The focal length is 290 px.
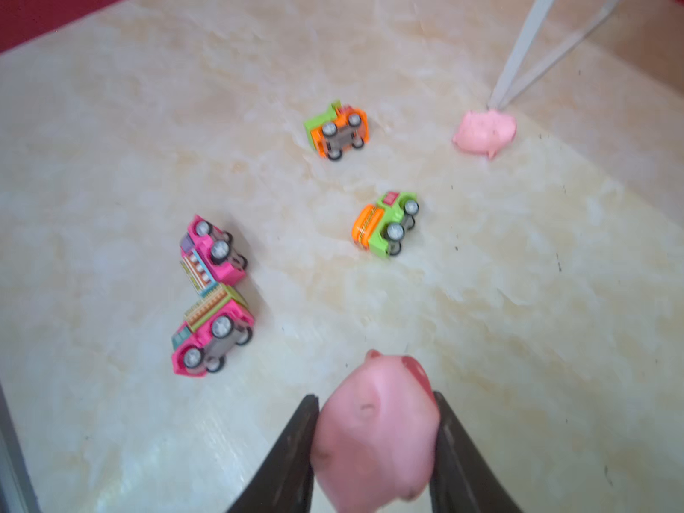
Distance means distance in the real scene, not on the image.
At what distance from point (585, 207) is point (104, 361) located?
0.375 metres

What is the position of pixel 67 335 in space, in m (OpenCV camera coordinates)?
(-0.191, 0.051, 0.225)

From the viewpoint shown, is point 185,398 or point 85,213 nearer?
point 185,398

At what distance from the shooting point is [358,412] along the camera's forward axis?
8.7cm

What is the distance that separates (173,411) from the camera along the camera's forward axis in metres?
0.201

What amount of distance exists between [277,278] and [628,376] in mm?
251

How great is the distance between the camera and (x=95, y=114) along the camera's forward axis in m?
0.294

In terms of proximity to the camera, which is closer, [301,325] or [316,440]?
[316,440]

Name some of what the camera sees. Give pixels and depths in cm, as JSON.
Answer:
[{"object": "soft pink plastic pig", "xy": [374, 439], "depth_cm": 8.2}]

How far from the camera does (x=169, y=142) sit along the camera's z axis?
27.5 centimetres

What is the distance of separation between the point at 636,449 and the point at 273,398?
9.02 inches

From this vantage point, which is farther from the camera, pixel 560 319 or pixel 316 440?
pixel 560 319

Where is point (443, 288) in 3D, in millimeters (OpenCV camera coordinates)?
(77, 22, 208)

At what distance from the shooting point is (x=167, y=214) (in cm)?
25.0

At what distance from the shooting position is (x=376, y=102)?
271 mm

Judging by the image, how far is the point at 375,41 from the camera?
299 millimetres

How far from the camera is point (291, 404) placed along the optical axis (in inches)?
7.64

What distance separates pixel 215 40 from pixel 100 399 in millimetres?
326
